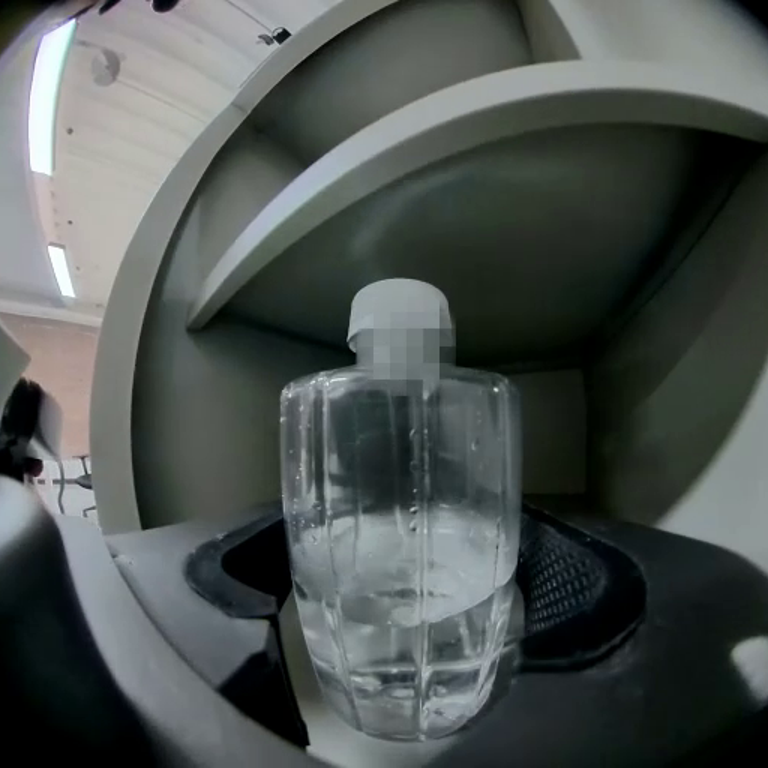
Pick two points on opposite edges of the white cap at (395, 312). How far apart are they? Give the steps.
Real size ≈ 4.4 cm
Edge pixels: (349, 316), (448, 309)
Size in the image = √((448 − 349)² + (316 − 309)²) = 99 px
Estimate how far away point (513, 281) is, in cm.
12.5
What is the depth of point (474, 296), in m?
0.145
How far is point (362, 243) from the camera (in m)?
0.095
